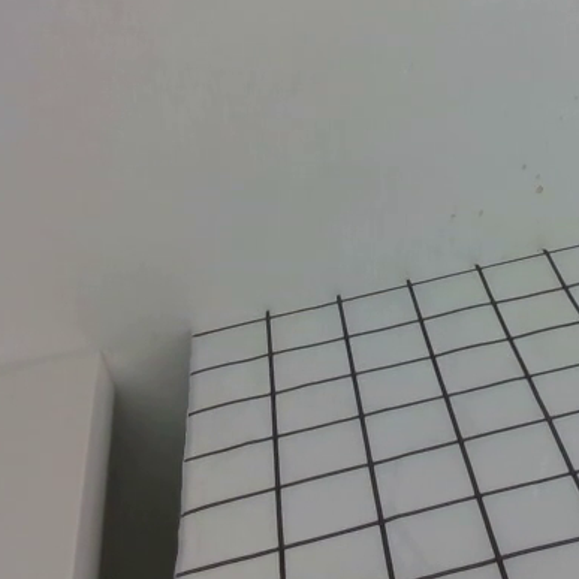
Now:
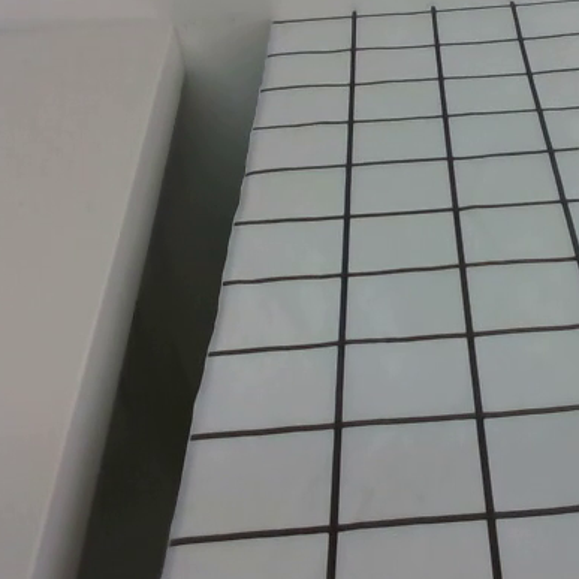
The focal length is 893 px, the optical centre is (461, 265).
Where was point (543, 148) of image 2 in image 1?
[453, 439]
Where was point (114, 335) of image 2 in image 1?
out of view
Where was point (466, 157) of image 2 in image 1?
[384, 460]
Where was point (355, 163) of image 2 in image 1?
[284, 485]
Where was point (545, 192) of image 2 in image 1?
[459, 487]
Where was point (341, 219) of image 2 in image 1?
[276, 550]
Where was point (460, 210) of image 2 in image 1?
[384, 521]
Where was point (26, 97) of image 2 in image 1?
out of view
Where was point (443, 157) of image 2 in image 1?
[364, 465]
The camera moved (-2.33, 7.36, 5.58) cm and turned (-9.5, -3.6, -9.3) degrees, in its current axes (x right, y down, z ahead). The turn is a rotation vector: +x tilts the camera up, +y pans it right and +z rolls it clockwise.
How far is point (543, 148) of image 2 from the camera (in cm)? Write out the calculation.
Same point in image 1: (453, 439)
Lens distortion: small
With the camera's turn undone = (453, 439) rotated by (9.5, 3.6, 9.3) degrees = (493, 290)
Shift in y = 290 − 148 = 142 px
Pixels from centre = 290 − 265 = 25 px
Depth = (focal length × move down − pixels from centre × move ahead) ÷ shift = (893 × 7.36 − 25 × 5.58) ÷ 142 = (6572.48 − 139.5) ÷ 142 = 6432.98 ÷ 142 = 45.3 cm
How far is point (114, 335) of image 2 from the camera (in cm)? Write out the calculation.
Same point in image 1: out of view, so can't triangulate
Depth ≈ 38.2 cm
